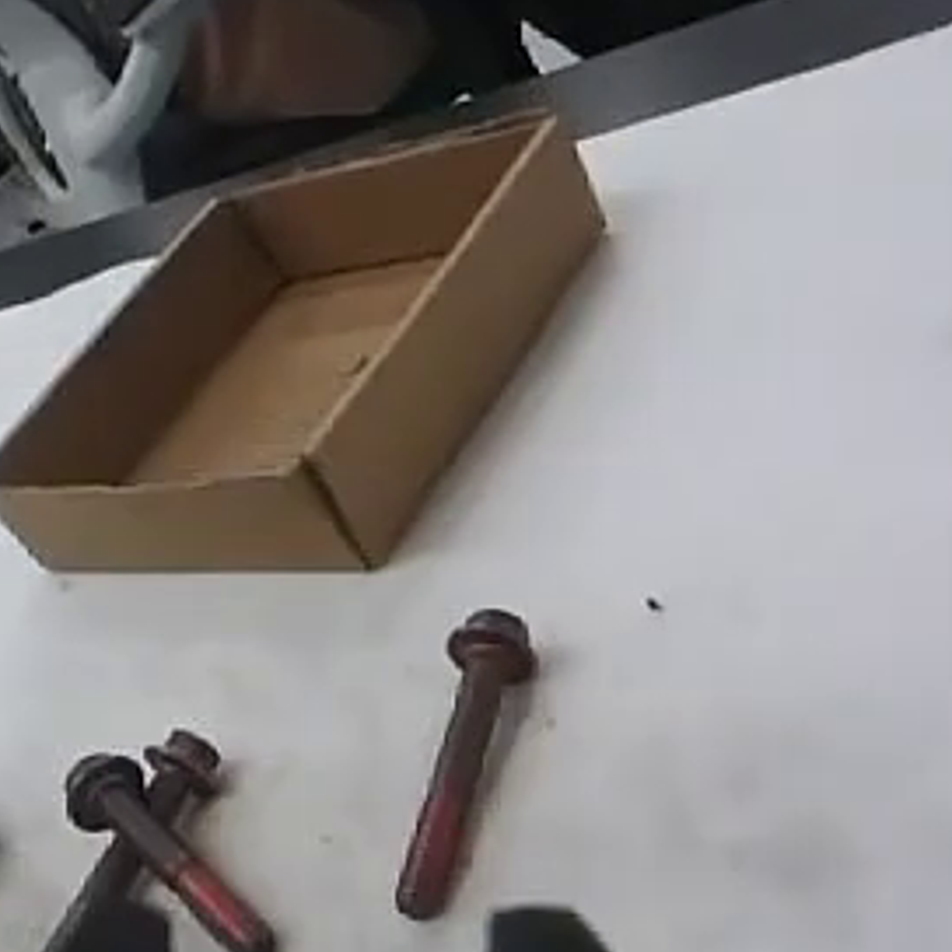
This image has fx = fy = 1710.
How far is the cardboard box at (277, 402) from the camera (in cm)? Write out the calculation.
Physical size ≈ 18.5 cm
Opposite edges: (133, 571), (530, 109)
Size in the image = sqrt((530 - 133)^2 + (571 - 109)^2) = 609 px
Distance = focal length * physical size / size in the image = 1710 * 18.5 / 609 = 51.9 cm
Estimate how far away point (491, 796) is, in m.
0.365
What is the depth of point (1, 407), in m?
0.687
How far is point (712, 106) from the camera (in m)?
0.557
